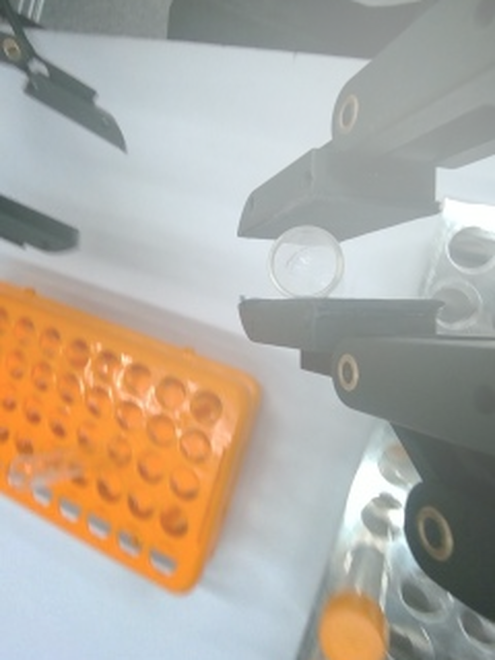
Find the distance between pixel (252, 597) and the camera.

0.288 metres.

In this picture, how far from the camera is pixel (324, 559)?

0.272 metres.

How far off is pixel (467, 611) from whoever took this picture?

0.181 metres.

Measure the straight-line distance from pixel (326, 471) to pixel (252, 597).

0.096 metres.

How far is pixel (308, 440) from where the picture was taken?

0.274 metres.

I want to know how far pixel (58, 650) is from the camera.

0.339 metres.

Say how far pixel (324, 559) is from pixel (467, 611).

0.103 metres.

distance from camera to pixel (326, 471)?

0.271 metres.

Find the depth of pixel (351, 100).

0.069 metres.

